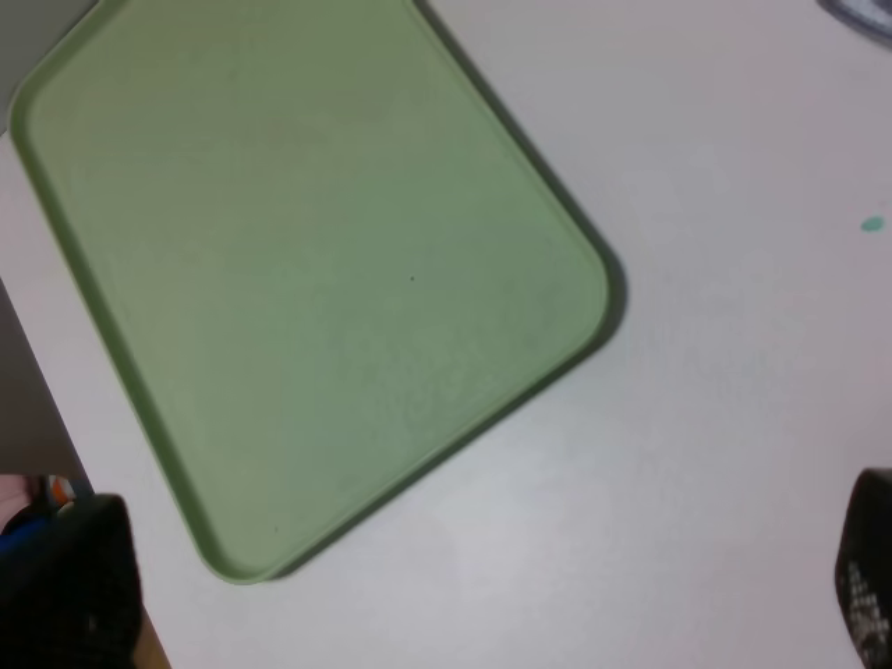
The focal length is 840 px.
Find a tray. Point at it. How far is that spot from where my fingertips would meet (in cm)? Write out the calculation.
Where the fingertips would meet: at (477, 547), depth ≈ 12.4 cm
Tray: at (279, 279), depth ≈ 47.6 cm
Ahead = object depth - fingertip depth = 47.6 - 12.4 = 35.2 cm
Right of the fingertips ≈ -10.2 cm
Down from the fingertips ≈ -6.5 cm
Distance = sqrt(ahead^2 + right^2 + down^2) = sqrt(35.2^2 + (-10.2)^2 + (-6.5)^2) = 37.2 cm
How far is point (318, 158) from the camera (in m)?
0.477
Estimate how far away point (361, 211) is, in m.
0.461
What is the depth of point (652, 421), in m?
0.389
